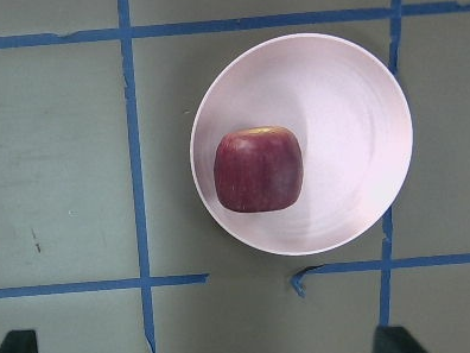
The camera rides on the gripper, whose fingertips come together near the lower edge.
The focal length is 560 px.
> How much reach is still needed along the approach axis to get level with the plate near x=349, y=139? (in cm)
36.7 centimetres
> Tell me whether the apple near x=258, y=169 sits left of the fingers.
No
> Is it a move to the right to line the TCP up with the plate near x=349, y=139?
Yes
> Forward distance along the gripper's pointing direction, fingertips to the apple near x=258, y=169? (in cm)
29.4 centimetres
